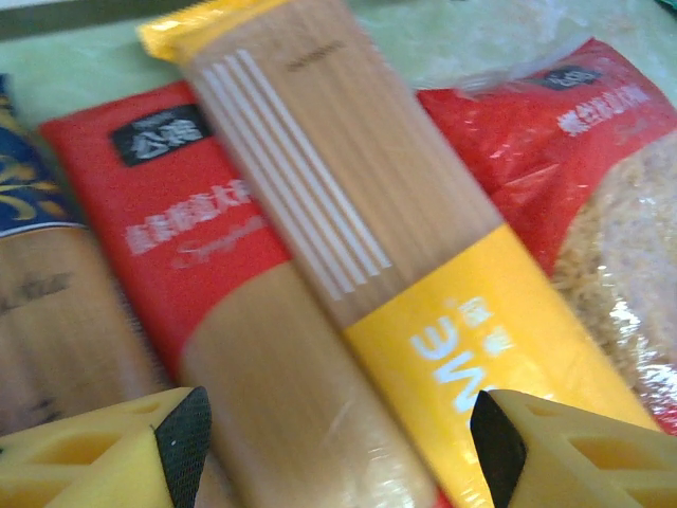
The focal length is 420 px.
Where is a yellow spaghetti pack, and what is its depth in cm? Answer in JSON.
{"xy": [423, 307], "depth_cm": 15.3}
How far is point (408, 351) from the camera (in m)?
0.152
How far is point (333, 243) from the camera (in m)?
0.159
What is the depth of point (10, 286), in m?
0.134
